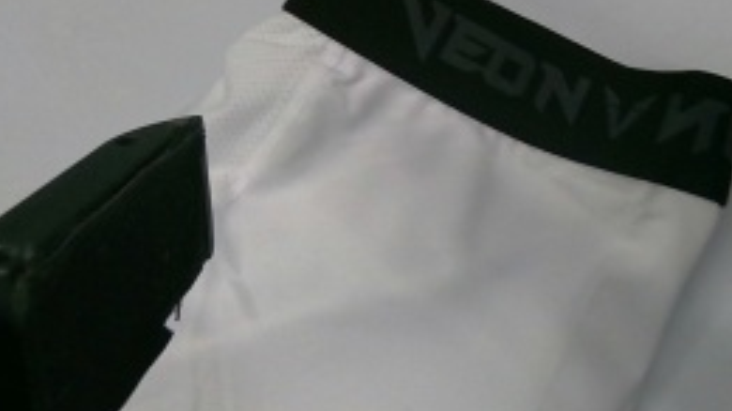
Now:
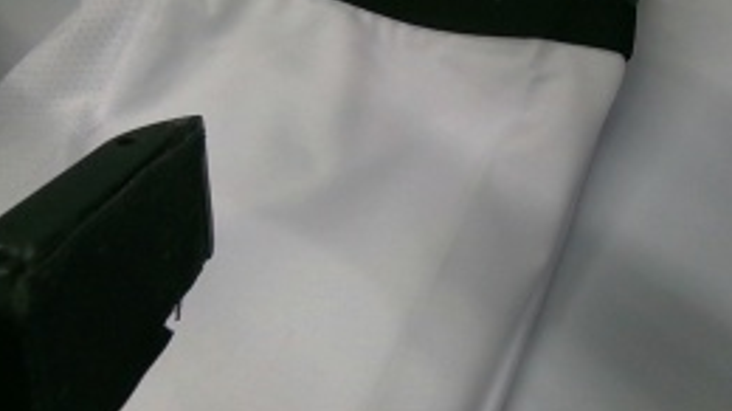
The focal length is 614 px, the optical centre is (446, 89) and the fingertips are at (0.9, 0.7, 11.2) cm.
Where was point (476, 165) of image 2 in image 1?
[585, 282]
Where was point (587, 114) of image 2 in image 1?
[686, 253]
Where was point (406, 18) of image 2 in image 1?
[526, 139]
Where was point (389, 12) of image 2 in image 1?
[511, 131]
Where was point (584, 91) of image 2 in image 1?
[685, 234]
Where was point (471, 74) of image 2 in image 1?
[582, 199]
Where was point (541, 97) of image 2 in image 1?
[648, 232]
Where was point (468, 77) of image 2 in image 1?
[580, 201]
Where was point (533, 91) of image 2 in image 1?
[640, 225]
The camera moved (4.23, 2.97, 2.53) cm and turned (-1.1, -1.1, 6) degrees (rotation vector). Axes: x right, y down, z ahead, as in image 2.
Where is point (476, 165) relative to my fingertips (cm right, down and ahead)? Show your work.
Same point in image 1: (585, 282)
Lens distortion: small
With the camera's turn undone = (585, 282) rotated by (1.1, 1.1, -6) degrees = (615, 254)
Parallax in x = 615 - 476 = 139 px
Pixels from centre = 615 - 446 = 169 px
Depth = (focal length * move right - pixels from centre * move ahead) / parallax = (614 * 4.23 - 169 * 2.53) / 139 = (2597.22 - 427.57) / 139 = 2169.65 / 139 = 15.6 cm
Right of the camera = (x - centre x) * depth / focal length = (476 - 446) * 15.6 / 614 = 0.8 cm
Down from the camera = (y - centre y) * depth / focal length = (165 - 89) * 15.6 / 614 = 1.9 cm
Offset = (right, down, depth) - fingertips = (0.8, 1.9, 15.6) - (0.9, 0.7, 11.2) = (-0.1, 1.2, 4.4) cm
Would closing now pinch that exact spot? no
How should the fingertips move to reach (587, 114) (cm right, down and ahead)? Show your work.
Same point in image 1: (686, 253)
Lens distortion: small
With the camera's turn undone = (686, 253) rotated by (1.1, 1.1, -6) degrees = (714, 215)
Parallax in x = 714 - 587 = 127 px
Pixels from centre = 714 - 446 = 268 px
Depth = (focal length * move right - pixels from centre * move ahead) / parallax = (614 * 4.23 - 268 * 2.53) / 127 = (2597.22 - 678.04) / 127 = 1919.18 / 127 = 15.1 cm
Right of the camera = (x - centre x) * depth / focal length = (587 - 446) * 15.1 / 614 = 3.5 cm
Down from the camera = (y - centre y) * depth / focal length = (114 - 89) * 15.1 / 614 = 0.6 cm
Offset = (right, down, depth) - fingertips = (3.5, 0.6, 15.1) - (0.9, 0.7, 11.2) = (2.6, -0.1, 3.9) cm
Would closing now pinch that exact spot? no
